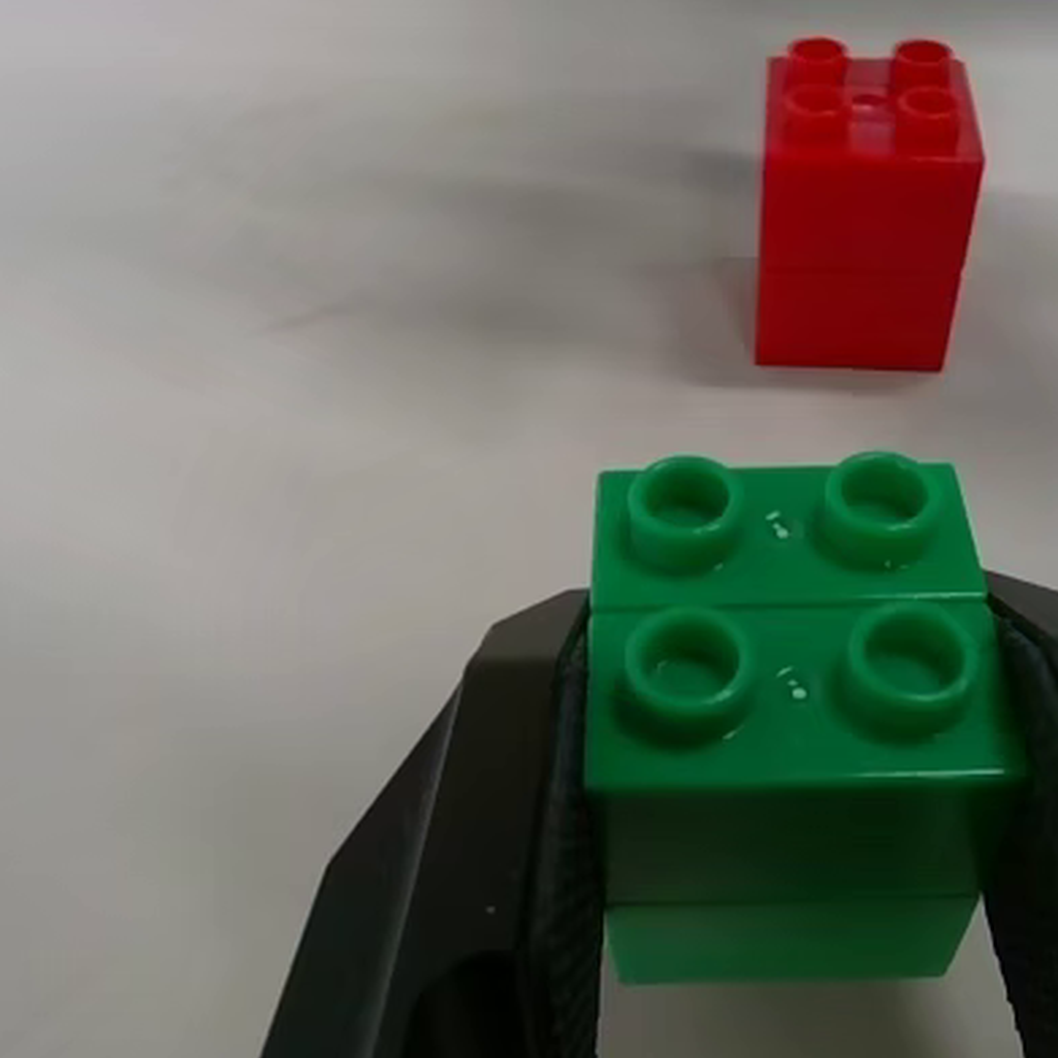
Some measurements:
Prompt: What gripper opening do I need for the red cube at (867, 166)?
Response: 3 centimeters

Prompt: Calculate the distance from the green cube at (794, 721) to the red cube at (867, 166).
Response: 11 centimeters

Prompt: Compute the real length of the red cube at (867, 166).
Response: 5 centimeters

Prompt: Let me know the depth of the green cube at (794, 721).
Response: 8 centimeters

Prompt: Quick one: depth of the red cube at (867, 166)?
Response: 16 centimeters

